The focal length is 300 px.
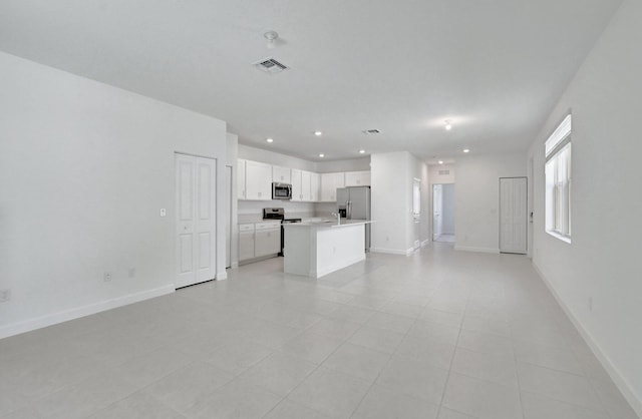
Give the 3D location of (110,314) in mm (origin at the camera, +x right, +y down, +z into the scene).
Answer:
(-2482, 1238, 3523)

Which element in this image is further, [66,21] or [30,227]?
[30,227]

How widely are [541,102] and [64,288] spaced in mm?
6437

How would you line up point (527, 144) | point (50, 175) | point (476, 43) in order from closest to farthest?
point (476, 43) < point (50, 175) < point (527, 144)

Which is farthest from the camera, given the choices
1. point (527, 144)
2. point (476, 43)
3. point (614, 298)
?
point (527, 144)

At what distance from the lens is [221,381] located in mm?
2193

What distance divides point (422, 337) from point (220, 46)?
3.39 m

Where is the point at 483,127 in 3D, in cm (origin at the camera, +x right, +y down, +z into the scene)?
(297, -150, 546)

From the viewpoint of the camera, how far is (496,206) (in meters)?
8.17

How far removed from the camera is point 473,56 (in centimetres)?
293

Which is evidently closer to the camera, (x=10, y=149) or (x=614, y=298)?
(x=614, y=298)

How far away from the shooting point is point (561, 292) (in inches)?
154

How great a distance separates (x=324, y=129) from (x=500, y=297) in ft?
13.1

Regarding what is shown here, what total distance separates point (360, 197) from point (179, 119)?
5.22 metres

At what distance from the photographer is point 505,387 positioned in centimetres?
212

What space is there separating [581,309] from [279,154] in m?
6.93

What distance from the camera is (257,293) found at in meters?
4.38

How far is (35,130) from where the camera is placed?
313 cm

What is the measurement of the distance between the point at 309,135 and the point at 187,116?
242 centimetres

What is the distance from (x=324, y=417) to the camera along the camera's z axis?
181 cm

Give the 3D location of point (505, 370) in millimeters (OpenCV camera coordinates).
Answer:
(1444, 1263, 2340)

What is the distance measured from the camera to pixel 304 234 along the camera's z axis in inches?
218

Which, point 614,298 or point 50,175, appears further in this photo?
point 50,175
